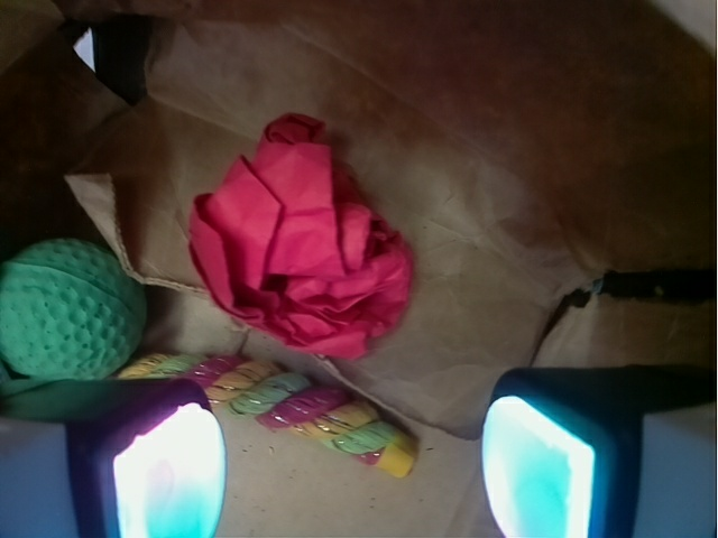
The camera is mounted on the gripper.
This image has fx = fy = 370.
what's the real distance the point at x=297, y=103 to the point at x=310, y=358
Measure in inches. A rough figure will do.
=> About 3 in
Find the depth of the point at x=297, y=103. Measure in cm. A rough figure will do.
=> About 10 cm
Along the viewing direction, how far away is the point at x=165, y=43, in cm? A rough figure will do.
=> About 10 cm
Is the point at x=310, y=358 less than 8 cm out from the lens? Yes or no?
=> No
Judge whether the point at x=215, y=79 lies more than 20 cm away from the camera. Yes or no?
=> No
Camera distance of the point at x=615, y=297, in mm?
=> About 93 mm
